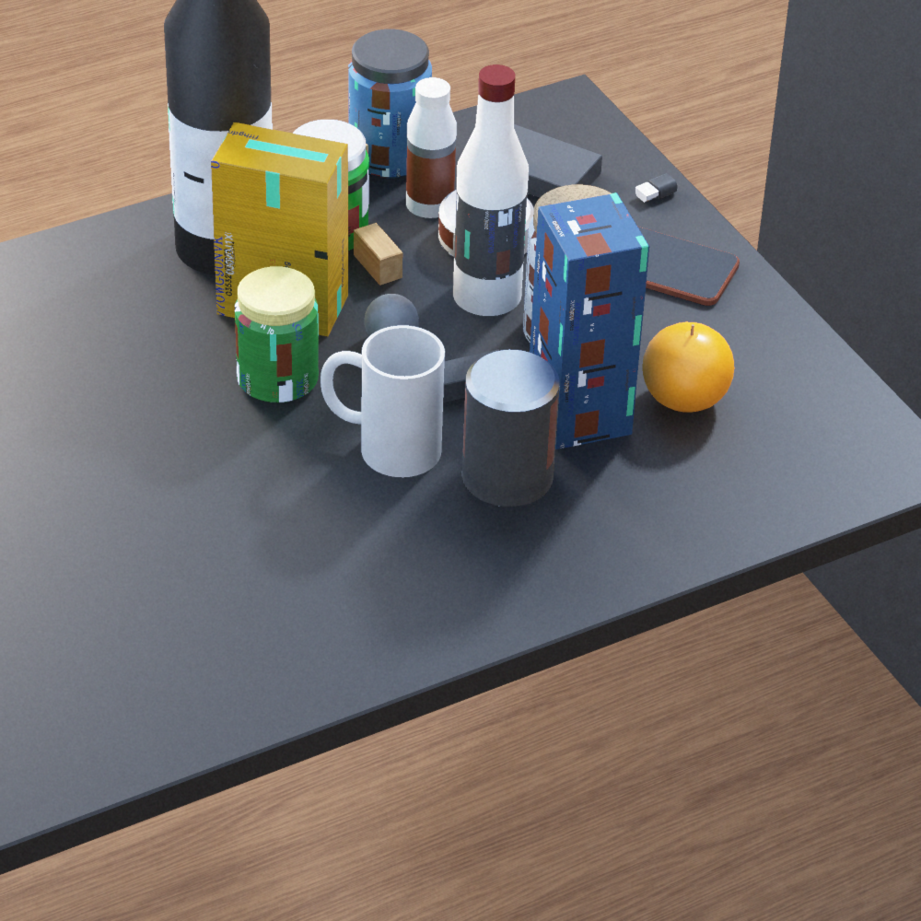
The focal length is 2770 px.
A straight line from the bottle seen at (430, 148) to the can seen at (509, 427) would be 1.3 feet long.
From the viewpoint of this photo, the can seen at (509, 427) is 7.1 feet away.
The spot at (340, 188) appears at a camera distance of 7.6 feet.
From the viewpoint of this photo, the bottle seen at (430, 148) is 8.0 feet away.
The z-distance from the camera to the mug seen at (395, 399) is 7.2 feet.
